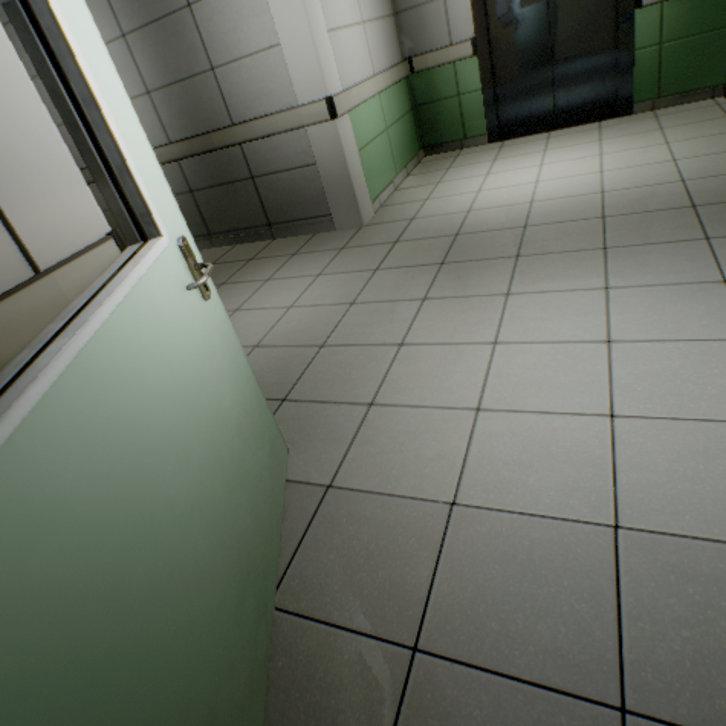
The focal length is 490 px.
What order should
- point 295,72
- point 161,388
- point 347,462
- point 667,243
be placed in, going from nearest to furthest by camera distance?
point 161,388 < point 347,462 < point 667,243 < point 295,72

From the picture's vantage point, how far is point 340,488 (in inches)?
77.4

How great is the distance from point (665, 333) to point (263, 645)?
2.03 meters

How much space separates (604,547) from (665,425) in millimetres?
579

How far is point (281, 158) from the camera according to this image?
4.43m

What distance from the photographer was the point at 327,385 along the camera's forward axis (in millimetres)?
2566

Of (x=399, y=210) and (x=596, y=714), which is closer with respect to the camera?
(x=596, y=714)

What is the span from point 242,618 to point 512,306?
81.5 inches

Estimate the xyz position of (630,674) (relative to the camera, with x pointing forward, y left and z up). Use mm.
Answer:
(1253, -637, -743)

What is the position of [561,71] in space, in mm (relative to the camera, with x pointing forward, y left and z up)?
(5318, -2164, 3213)

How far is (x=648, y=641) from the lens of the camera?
1.30 meters

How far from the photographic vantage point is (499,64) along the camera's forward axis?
5461mm

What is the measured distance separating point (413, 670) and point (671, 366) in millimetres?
1545

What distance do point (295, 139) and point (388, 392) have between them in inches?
116

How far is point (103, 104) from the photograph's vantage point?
1.20 m

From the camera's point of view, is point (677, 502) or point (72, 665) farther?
point (677, 502)

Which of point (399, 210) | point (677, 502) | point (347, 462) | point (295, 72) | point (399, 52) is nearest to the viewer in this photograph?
point (677, 502)

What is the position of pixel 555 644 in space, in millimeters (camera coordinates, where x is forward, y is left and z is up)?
(1343, -496, -726)

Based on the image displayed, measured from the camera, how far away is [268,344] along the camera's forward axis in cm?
312

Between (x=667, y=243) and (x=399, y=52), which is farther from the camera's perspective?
(x=399, y=52)

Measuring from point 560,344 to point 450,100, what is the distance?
4567 mm

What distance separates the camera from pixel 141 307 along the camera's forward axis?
1181 millimetres

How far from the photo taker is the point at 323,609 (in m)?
1.57
